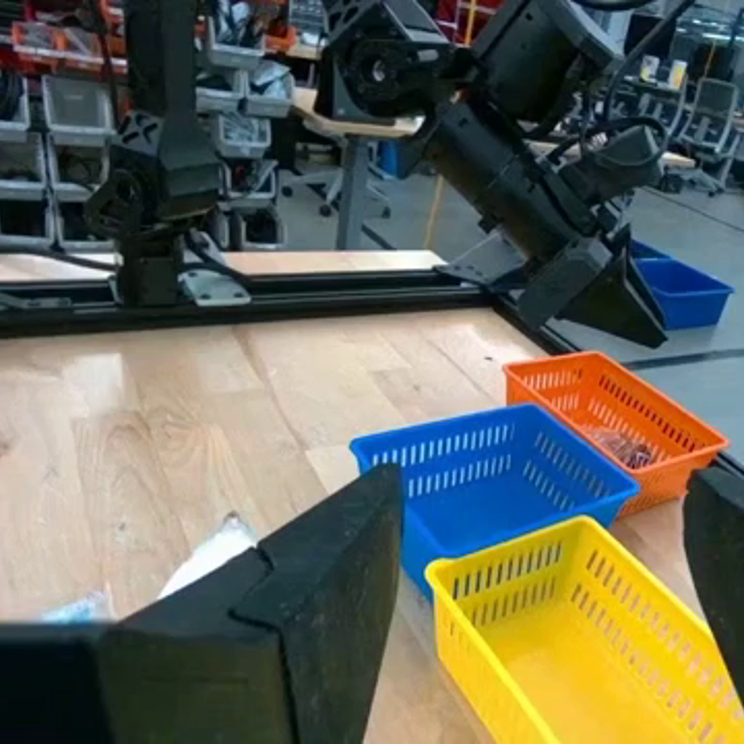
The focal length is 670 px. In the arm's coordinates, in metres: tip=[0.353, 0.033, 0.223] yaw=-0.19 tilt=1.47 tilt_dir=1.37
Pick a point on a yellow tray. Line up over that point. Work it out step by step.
Yellow tray: at (579, 654)
Spot straight below the gripper: below the picture
Gap right in the picture ≈ 0.079 m
Gap up in the picture ≈ 0.171 m
Picture right, in the arm's axes = (cos(yaw), sin(yaw)) = (cos(-0.19), sin(-0.19)) = (0.982, -0.189)
Picture up, in the arm's axes = (-sin(yaw), cos(yaw)) = (0.189, 0.982)
Move = gap right × picture right + gap up × picture up = 0.079 × (0.982, -0.189) + 0.171 × (0.189, 0.982) = (0.110, 0.153) m
New position = tip + move = (0.353, 0.033) + (0.110, 0.153) = (0.463, 0.186) m
Length of the move = √(0.110² + 0.153²) = 0.188 m
Lined up before the move (within 0.02 m)? 0.188 ≥ 0.02, so no
